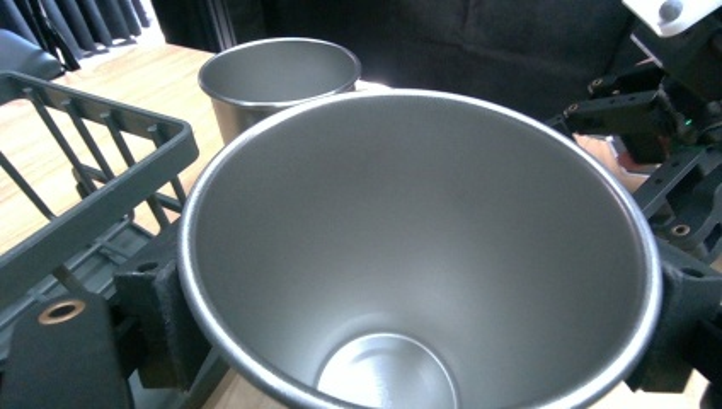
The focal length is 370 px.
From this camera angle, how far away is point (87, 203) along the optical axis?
0.274 ft

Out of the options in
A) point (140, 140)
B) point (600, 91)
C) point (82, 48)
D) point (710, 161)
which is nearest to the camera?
point (710, 161)

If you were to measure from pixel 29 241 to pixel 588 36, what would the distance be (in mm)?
1084

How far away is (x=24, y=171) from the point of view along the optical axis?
0.259m

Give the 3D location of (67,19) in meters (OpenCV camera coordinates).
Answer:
(-1.352, -0.853, 1.689)

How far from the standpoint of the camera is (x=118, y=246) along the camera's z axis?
0.164m

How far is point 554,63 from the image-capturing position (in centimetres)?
93.7

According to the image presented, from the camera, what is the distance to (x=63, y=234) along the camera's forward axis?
0.265ft

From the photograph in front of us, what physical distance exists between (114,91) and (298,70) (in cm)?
23.4

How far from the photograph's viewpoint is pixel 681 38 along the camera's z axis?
140 mm

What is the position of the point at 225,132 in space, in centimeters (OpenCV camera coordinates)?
(-6.5, -3.5, 17.6)

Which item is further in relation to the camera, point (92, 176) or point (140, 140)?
point (140, 140)

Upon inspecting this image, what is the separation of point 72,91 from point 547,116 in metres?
1.107

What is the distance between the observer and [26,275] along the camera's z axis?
3.05 inches

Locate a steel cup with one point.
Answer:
(416, 256)

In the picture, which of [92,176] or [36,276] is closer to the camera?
[36,276]

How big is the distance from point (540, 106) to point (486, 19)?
27.6cm

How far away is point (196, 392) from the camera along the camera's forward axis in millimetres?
144
